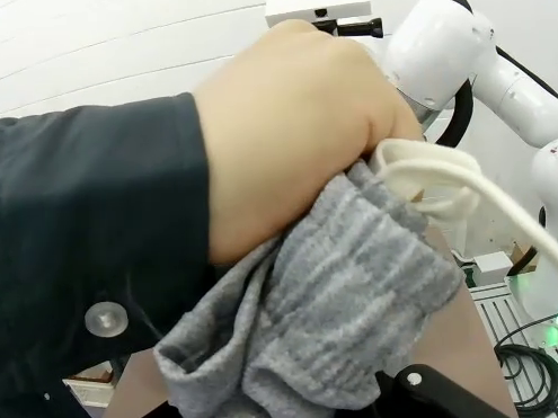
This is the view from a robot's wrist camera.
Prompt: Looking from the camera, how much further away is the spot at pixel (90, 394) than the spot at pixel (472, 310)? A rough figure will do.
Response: 0.8 metres

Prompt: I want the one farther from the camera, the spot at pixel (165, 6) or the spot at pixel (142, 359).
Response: The spot at pixel (165, 6)

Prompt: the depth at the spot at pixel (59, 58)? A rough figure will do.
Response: 1.6 metres

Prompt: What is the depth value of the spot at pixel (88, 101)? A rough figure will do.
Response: 1.7 metres

